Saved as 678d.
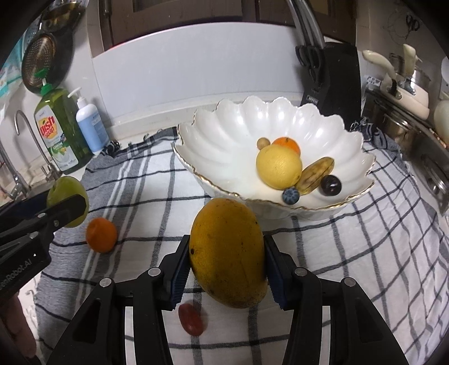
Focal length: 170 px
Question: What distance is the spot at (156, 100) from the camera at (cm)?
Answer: Its depth is about 35.6 cm.

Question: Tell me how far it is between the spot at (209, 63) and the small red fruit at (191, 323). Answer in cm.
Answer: Close to 44.9 cm.

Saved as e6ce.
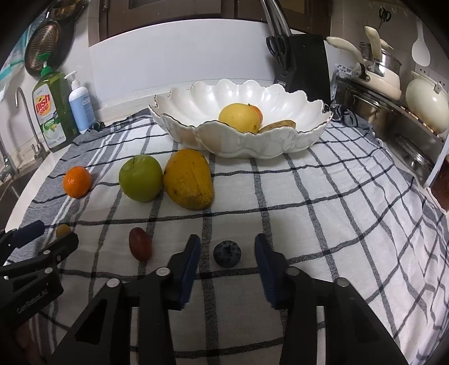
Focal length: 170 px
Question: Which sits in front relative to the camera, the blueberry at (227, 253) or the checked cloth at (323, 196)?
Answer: The closer one is the blueberry.

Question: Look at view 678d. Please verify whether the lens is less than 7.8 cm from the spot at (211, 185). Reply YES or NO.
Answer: NO.

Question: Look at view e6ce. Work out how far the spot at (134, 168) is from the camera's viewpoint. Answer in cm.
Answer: Maybe 15.0 cm.

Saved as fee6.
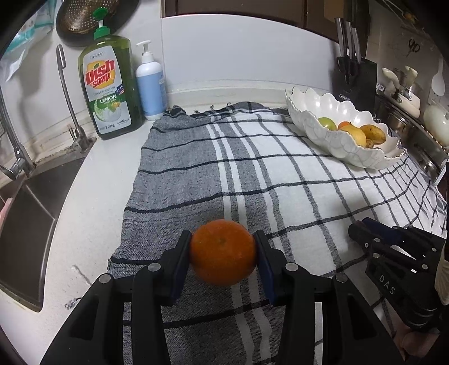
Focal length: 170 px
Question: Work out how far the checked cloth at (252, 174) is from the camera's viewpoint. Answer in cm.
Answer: It's about 22.6 cm away.

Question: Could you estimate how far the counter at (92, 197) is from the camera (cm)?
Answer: 20.0 cm or so.

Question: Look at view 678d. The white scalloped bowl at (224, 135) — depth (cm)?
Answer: Roughly 30.3 cm from the viewpoint.

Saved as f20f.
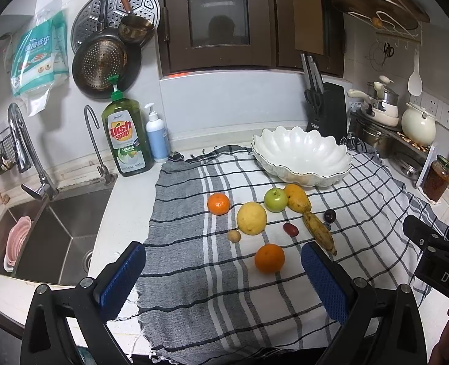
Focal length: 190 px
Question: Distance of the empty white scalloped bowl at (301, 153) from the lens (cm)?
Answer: 55.7 cm or so.

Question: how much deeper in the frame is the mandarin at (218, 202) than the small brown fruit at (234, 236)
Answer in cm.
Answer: By about 4.9 cm.

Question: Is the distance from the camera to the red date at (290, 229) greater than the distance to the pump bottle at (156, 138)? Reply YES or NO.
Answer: NO.

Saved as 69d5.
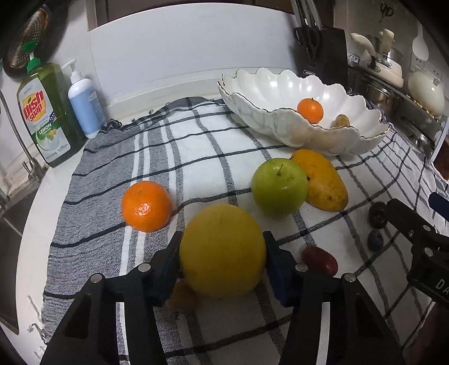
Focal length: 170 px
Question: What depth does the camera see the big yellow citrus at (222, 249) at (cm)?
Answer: Roughly 8.0 cm.

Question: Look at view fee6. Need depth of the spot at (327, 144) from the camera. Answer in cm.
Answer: The depth is 23.3 cm.

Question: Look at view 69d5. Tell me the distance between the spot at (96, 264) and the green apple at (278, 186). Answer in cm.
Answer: ~17.6 cm

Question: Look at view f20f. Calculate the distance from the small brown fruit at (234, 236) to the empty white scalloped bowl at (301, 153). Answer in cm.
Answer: Around 38.1 cm.

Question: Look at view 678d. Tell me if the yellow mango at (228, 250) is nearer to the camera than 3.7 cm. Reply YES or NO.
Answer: NO.

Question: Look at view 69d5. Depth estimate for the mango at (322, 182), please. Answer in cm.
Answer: Around 13.5 cm.

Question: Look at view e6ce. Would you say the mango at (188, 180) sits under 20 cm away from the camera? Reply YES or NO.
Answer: YES.

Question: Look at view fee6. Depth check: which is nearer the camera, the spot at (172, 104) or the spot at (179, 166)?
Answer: Closer: the spot at (179, 166)

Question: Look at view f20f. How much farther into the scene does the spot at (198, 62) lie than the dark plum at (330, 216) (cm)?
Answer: Approximately 19.0 cm.

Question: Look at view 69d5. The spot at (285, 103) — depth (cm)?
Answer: Depth: 30.7 cm.

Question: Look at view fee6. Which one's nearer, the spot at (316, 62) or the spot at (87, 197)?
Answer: The nearer one is the spot at (87, 197).

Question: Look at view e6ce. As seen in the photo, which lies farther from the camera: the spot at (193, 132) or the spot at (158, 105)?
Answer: the spot at (158, 105)

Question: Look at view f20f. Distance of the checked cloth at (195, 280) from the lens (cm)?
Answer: Roughly 26.4 cm from the viewpoint.

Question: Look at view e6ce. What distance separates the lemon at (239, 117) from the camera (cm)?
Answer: Around 20.6 cm.

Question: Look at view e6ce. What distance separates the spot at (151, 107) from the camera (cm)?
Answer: Around 20.0 cm.

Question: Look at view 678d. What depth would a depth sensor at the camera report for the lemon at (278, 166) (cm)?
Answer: Close to 18.7 cm.

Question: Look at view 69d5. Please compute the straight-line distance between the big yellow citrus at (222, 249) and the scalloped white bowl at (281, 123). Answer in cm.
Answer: I'd say 13.8 cm.

